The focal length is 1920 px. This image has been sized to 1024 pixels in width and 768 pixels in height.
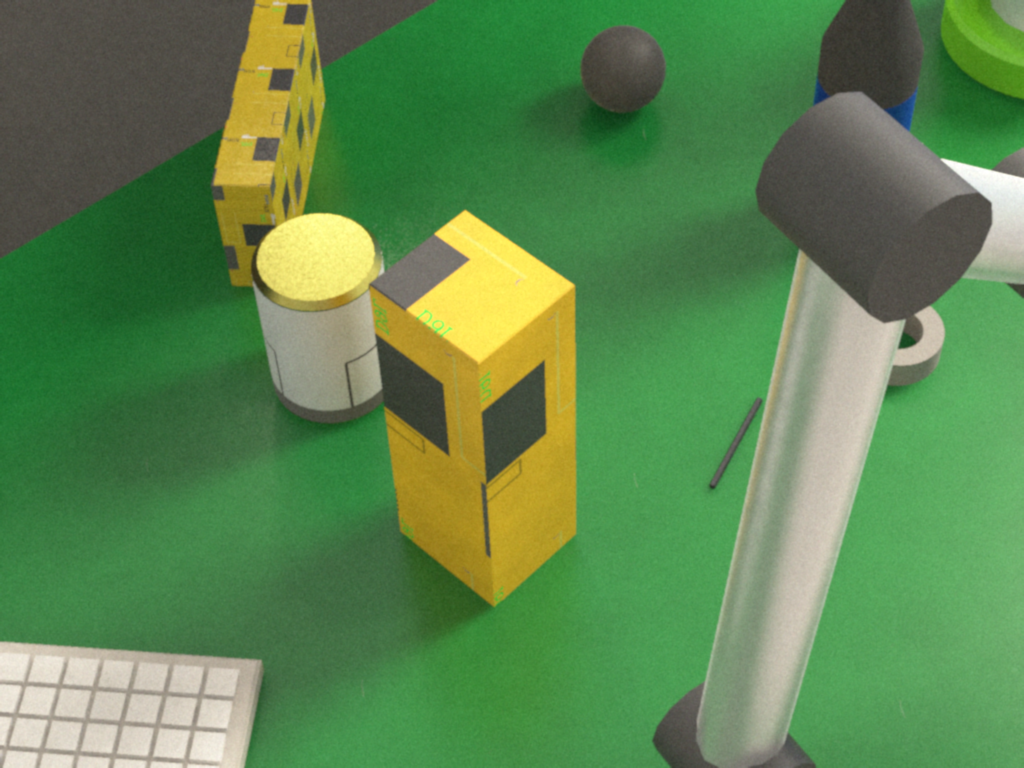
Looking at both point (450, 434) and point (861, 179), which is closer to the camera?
point (861, 179)

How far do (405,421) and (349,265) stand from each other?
0.400 feet

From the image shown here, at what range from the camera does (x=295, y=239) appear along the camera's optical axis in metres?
1.083

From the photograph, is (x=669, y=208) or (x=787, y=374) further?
(x=669, y=208)

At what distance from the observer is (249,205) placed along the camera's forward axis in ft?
3.776

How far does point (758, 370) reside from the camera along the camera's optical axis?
1155 mm

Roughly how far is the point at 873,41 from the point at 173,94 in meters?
0.672

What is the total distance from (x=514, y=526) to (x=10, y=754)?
0.286 m

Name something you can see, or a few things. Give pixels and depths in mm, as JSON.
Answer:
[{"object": "can", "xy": [320, 315], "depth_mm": 1058}]

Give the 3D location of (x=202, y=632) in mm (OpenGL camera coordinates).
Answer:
(-170, -136, -1051)

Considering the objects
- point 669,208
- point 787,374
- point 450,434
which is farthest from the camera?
point 669,208

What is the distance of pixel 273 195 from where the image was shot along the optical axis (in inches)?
45.23

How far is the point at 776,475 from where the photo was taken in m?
0.705

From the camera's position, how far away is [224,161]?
115.1 centimetres

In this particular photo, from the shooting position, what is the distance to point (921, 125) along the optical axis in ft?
4.209

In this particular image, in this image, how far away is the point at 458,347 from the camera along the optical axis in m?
0.897

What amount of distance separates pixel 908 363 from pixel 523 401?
0.295m

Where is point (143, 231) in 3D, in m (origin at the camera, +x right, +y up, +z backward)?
(-0.239, 0.099, -1.243)
